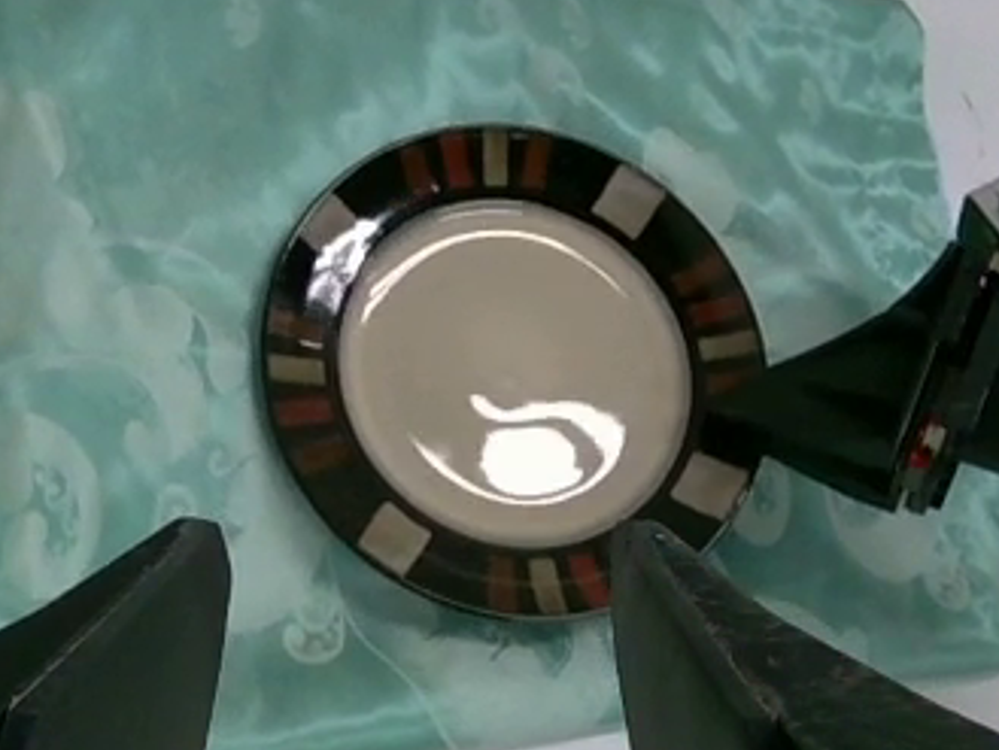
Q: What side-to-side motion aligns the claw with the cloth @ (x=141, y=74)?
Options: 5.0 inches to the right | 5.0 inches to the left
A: 5.0 inches to the left
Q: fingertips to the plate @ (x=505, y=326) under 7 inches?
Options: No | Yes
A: No
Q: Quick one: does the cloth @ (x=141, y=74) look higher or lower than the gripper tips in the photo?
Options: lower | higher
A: higher
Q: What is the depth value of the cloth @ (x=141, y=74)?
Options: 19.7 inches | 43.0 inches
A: 19.7 inches
